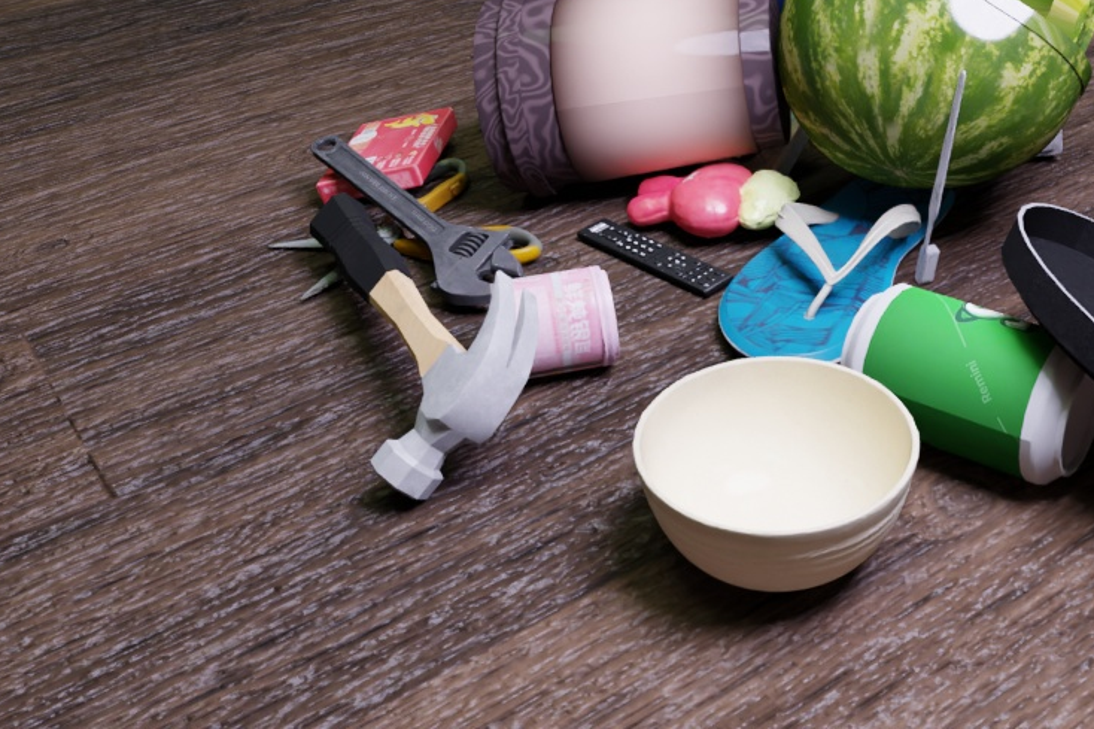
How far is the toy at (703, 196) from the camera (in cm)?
106.8
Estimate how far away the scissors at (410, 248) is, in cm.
108.6
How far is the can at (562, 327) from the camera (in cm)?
90.2
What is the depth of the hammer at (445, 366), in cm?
91.3
